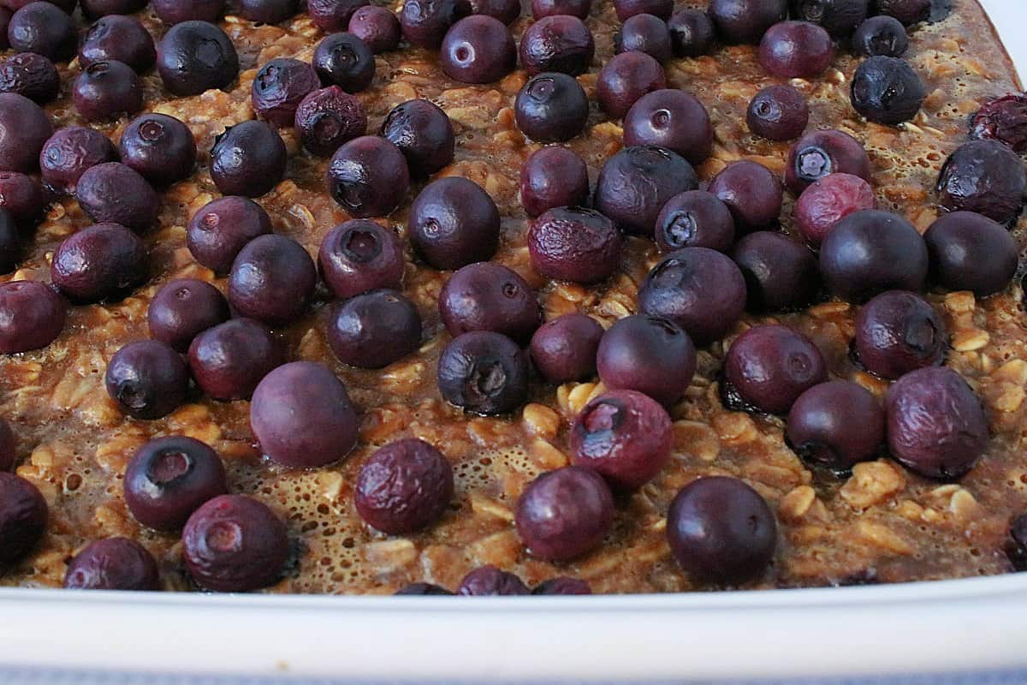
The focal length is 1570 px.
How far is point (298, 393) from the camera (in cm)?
19.4
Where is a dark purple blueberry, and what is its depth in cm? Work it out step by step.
Pixel: (873, 256)
Endpoints: (821, 260), (926, 251)
Span in pixels = √((926 − 821)² + (260 − 251)²) = 105 px
Actual span ≈ 1.4 cm
Distance = focal length × actual span / span in pixels = 1570 × 1.4 / 105 = 20.9 cm
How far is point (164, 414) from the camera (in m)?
0.204
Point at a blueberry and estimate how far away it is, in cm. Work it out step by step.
Pixel: (303, 416)
Endpoints: (262, 380), (346, 454)
Span in pixels = √((346 − 262)² + (454 − 380)²) = 112 px
Actual span ≈ 1.4 cm
Distance = focal length × actual span / span in pixels = 1570 × 1.4 / 112 = 19.6 cm
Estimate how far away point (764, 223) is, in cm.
22.2
